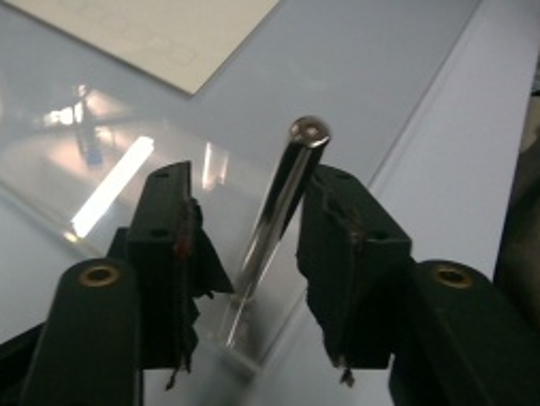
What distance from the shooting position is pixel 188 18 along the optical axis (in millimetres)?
189

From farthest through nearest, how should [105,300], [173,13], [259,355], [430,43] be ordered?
1. [430,43]
2. [173,13]
3. [259,355]
4. [105,300]

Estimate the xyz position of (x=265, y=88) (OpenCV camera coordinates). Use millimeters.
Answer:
(-2, -43, 176)

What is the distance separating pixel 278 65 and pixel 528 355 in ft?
0.481

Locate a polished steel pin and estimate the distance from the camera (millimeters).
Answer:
(280, 206), 77 millimeters

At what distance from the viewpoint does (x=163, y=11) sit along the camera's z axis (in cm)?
18.8

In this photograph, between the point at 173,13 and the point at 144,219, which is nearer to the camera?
the point at 144,219

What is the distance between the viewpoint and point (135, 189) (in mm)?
141

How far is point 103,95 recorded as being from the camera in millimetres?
159

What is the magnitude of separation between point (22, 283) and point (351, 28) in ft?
0.543

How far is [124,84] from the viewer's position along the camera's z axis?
163mm

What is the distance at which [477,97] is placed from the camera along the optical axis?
0.196 m

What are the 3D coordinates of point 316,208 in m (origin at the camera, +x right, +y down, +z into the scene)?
(0.009, 0.001, 0.090)

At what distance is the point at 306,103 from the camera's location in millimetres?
176

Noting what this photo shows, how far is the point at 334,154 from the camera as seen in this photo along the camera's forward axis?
0.165 meters

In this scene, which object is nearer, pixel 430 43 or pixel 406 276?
pixel 406 276

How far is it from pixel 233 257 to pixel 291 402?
4.1 cm

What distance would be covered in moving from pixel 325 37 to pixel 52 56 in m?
0.112
